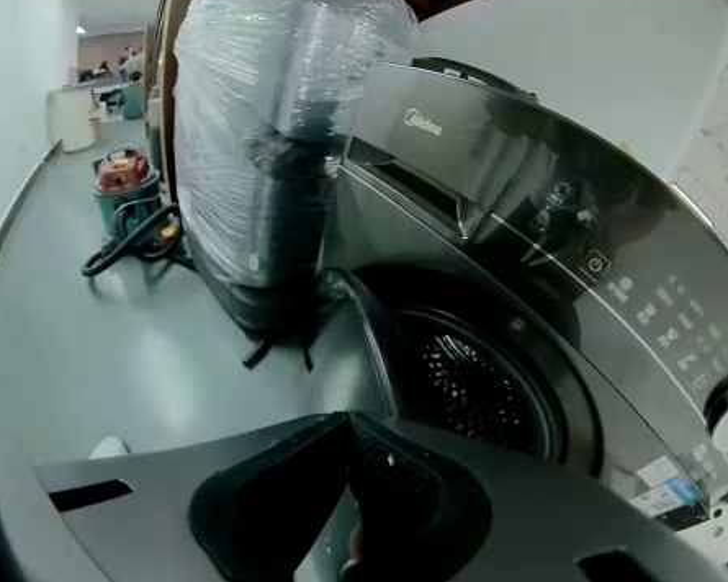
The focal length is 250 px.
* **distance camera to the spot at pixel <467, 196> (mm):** 208
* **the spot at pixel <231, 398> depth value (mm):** 652
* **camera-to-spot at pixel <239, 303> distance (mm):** 738
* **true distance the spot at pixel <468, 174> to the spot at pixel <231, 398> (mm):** 794
